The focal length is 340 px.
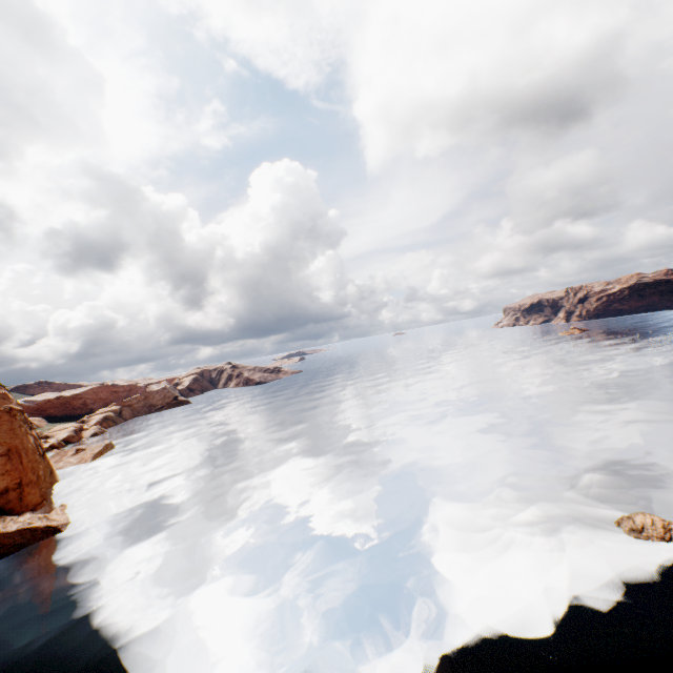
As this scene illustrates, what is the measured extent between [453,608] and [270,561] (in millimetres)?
12010

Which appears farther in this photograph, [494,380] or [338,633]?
[494,380]

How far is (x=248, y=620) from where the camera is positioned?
17.9m

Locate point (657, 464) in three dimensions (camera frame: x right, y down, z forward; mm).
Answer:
(24180, 9617, 25328)

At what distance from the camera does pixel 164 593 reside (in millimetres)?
21266

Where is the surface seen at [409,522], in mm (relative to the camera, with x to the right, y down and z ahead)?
(5202, 13212, 23953)

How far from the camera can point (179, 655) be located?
16.6 metres

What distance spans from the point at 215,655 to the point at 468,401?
4506 cm

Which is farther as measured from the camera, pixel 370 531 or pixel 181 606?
pixel 370 531

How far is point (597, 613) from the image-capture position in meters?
14.7

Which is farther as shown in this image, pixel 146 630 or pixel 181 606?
pixel 181 606

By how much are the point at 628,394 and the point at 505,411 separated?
14457 mm

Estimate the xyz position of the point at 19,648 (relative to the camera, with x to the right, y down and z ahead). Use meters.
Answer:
(-17.90, 17.60, 19.00)

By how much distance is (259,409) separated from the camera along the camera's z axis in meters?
78.8

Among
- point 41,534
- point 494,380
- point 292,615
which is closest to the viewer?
point 292,615

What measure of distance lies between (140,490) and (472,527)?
37.7 m

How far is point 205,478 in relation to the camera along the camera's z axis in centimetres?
4009

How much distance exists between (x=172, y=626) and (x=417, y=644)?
13.3 m

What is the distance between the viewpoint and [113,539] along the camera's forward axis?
96.7 feet

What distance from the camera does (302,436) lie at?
49.9m

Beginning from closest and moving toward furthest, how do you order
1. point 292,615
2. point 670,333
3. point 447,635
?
1. point 447,635
2. point 292,615
3. point 670,333

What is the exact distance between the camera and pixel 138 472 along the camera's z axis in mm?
47625

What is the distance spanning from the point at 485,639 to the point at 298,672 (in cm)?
821
